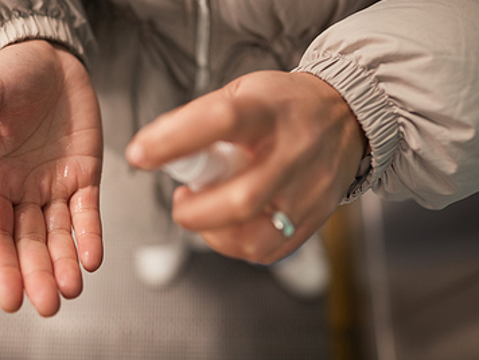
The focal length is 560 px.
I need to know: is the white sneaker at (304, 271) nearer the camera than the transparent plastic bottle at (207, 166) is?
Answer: no
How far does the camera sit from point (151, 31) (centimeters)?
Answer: 63.6 centimeters
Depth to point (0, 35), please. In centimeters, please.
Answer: 49.7 centimeters
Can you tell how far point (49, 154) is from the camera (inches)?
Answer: 19.1 inches
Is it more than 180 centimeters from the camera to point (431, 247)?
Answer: no
